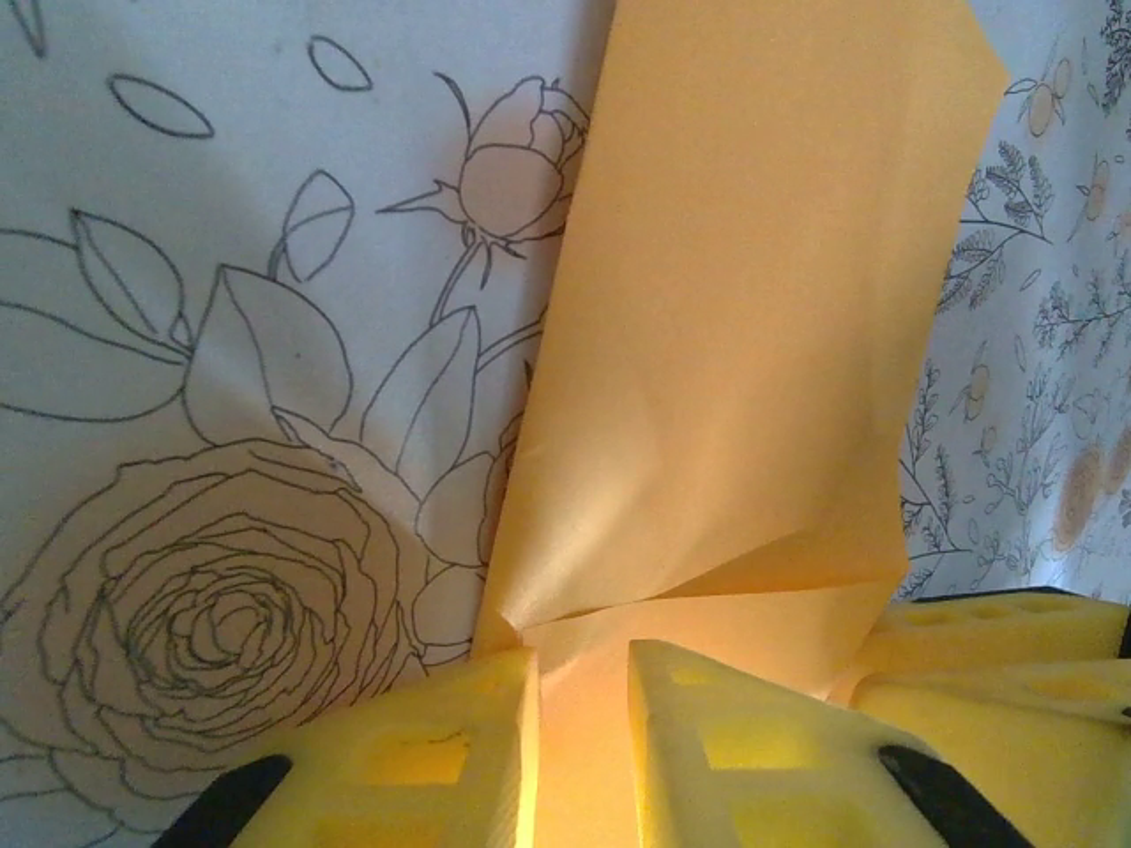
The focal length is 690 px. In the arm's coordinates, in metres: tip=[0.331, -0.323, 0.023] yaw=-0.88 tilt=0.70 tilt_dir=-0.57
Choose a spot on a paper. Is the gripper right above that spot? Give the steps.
Paper: pixel (743, 317)
Spot straight below the gripper: (565, 663)
Error right in the image ~ 0.033 m
Error up in the image ~ 0.046 m
Image right, in the arm's axes = (cos(yaw), sin(yaw)) = (cos(-0.88), sin(-0.88)) = (0.637, -0.771)
Image up, in the arm's axes = (-sin(yaw), cos(yaw)) = (0.771, 0.637)
Move = error right * image right + error up * image up = 0.033 * (0.637, -0.771) + 0.046 * (0.771, 0.637) = (0.056, 0.004) m
Target = tip + move = (0.331, -0.323) + (0.056, 0.004) = (0.387, -0.319) m
Length of the move = sqrt(0.056**2 + 0.004**2) = 0.056 m
Lined up (within 0.02 m)? 0.056 >= 0.02, so no
